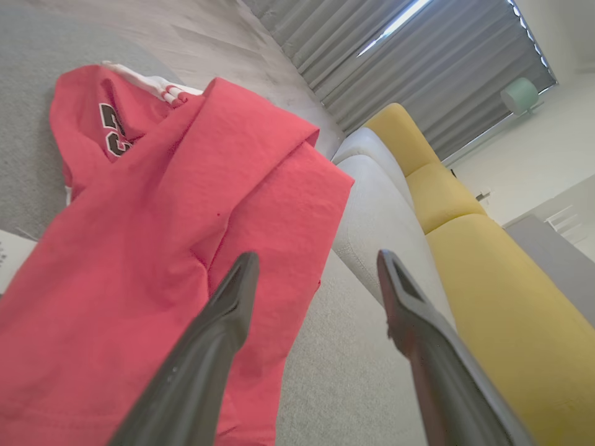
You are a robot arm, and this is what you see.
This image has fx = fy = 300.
> Can you measure the surface at column 234, row 139 to the red garment at column 155, row 235?
Options: 0.2 feet | 0.9 feet | 0.5 feet
0.2 feet
> Can you measure the surface at column 489, row 317 to the surface at column 527, row 374?
Options: 0.8 feet | 0.4 feet
0.8 feet
> Can you measure the surface at column 337, row 23 to the surface at column 377, row 59?
Options: 1.8 feet | 0.5 feet | 0.3 feet | 0.9 feet
1.8 feet
> Can you measure the surface at column 390, row 26 to the surface at column 262, row 76?
Options: 3.0 feet | 5.9 feet | 11.6 feet
5.9 feet
> How far back from the lens is the surface at column 390, row 26?
Options: 21.1 feet | 10.0 feet
10.0 feet
